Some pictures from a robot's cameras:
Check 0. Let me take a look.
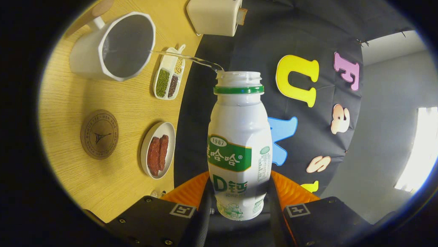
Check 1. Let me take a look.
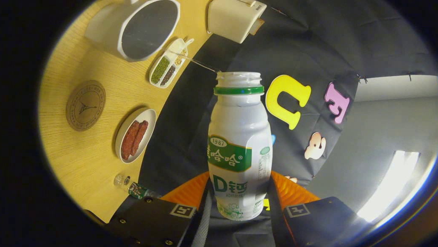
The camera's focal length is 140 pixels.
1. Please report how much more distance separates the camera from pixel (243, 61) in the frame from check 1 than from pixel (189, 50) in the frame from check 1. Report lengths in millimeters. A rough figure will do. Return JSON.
{"estimate_mm": 189}
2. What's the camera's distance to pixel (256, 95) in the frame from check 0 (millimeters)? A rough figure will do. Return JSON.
{"estimate_mm": 93}
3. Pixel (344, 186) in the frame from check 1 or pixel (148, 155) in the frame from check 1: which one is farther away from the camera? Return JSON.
{"estimate": "pixel (344, 186) in the frame from check 1"}
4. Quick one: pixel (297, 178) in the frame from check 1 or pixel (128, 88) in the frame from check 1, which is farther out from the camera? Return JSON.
{"estimate": "pixel (297, 178) in the frame from check 1"}
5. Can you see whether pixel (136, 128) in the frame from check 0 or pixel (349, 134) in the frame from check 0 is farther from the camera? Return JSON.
{"estimate": "pixel (349, 134) in the frame from check 0"}
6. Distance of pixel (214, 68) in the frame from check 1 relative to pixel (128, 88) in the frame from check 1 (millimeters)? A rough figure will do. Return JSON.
{"estimate_mm": 568}
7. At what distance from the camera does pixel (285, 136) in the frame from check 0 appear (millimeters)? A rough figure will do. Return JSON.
{"estimate_mm": 823}
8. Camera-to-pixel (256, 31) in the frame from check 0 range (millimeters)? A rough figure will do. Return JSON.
{"estimate_mm": 700}
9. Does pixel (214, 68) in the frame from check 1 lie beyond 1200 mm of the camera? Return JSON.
{"estimate": false}
